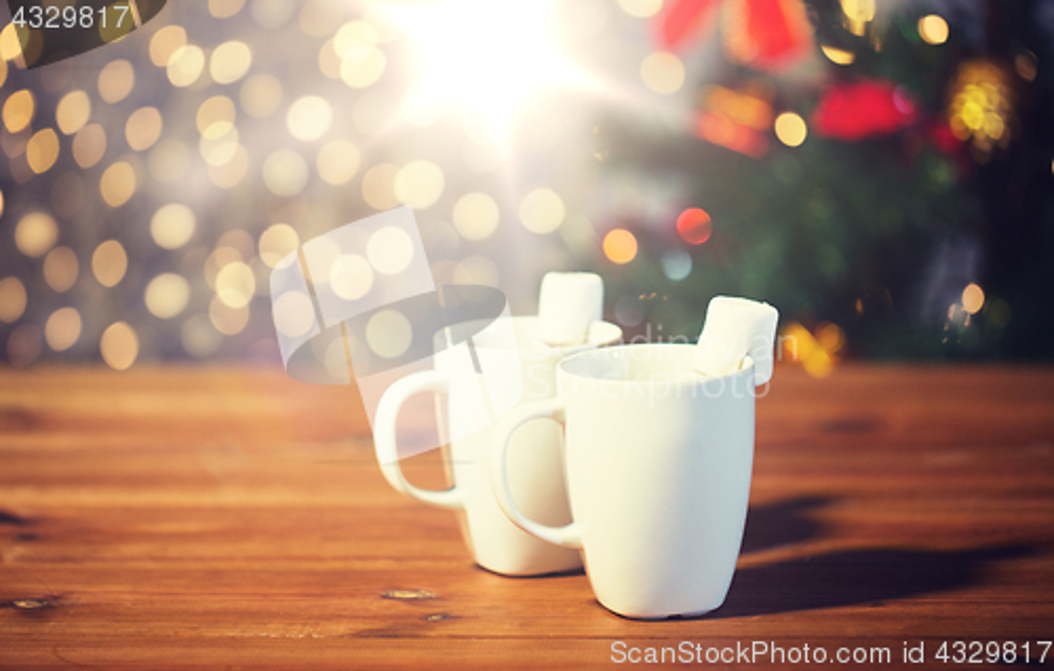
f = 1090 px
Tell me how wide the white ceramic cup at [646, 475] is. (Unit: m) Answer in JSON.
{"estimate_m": 0.101}
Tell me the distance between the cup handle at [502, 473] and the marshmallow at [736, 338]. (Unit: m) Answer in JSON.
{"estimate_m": 0.111}
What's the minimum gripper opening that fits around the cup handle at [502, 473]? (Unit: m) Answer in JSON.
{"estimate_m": 0.037}
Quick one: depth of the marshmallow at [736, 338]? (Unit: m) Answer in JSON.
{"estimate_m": 0.449}
